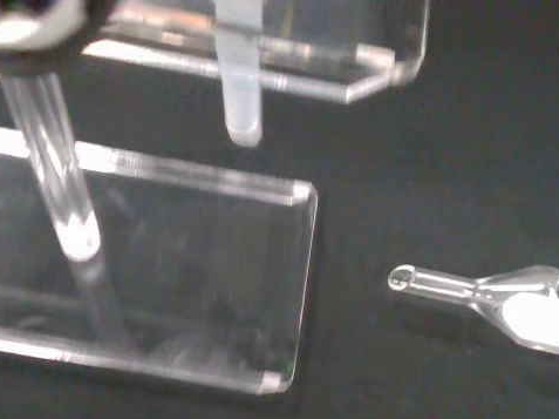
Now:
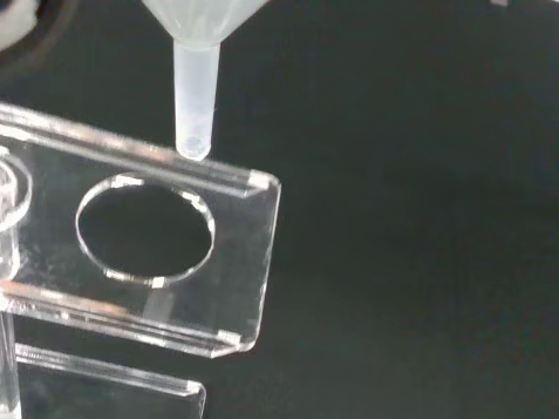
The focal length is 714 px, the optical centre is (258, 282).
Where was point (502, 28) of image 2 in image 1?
out of view
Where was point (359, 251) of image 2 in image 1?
[516, 21]
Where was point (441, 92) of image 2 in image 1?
out of view
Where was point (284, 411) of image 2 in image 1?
[419, 227]
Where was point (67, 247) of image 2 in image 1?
out of view
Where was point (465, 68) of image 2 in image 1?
out of view
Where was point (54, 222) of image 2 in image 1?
out of view
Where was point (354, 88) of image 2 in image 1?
out of view
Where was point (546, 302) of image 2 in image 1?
out of view
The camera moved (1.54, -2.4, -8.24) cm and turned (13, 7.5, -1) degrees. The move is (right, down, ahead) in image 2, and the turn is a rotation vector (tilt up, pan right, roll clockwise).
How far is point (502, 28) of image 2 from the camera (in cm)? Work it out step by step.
Same point in image 1: out of view, so can't triangulate
Depth by eye ≈ 72.6 cm
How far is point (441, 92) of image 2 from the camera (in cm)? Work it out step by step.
Same point in image 1: out of view, so can't triangulate
Depth by eye ≈ 64.1 cm
